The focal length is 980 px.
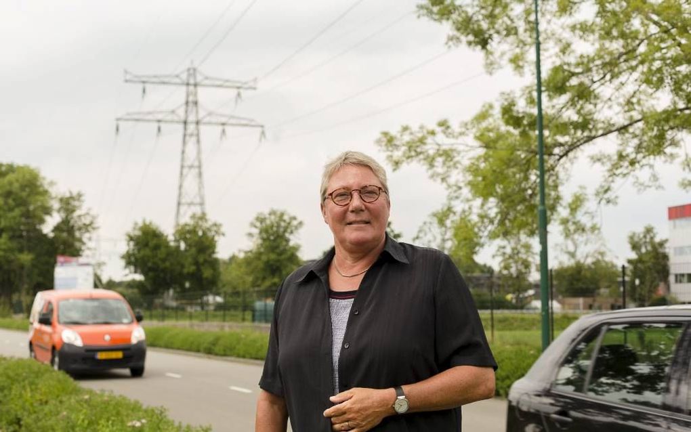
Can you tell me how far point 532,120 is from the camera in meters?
19.9

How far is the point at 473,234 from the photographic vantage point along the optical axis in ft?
69.4

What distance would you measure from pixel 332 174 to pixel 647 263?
18.2m

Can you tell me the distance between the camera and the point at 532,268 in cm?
2578

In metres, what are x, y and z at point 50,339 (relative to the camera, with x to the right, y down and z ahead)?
(-5.70, 2.39, 18.91)

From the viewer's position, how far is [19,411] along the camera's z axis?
8.75 metres

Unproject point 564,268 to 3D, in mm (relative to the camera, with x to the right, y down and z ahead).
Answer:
(5799, 1389, 25906)

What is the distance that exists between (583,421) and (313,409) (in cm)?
204

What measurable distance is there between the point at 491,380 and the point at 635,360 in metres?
1.87

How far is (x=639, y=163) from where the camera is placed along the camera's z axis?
1920 cm

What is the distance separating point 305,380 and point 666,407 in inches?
78.3

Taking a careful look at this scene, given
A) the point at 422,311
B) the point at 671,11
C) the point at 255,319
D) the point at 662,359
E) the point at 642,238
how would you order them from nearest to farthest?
the point at 422,311 → the point at 662,359 → the point at 671,11 → the point at 255,319 → the point at 642,238

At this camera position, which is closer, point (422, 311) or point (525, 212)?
point (422, 311)

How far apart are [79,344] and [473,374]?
53.2 feet

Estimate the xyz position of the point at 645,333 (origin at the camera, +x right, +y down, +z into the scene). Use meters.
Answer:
(1.46, 0.57, 4.74)

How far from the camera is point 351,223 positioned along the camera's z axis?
3252 millimetres

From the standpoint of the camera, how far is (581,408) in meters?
4.79

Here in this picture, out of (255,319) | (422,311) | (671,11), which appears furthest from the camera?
(255,319)

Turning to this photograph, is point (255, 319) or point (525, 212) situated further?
point (255, 319)

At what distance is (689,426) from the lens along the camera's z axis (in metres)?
4.13

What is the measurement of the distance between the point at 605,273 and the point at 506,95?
6920 millimetres

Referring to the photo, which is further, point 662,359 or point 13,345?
point 13,345

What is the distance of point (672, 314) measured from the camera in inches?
183
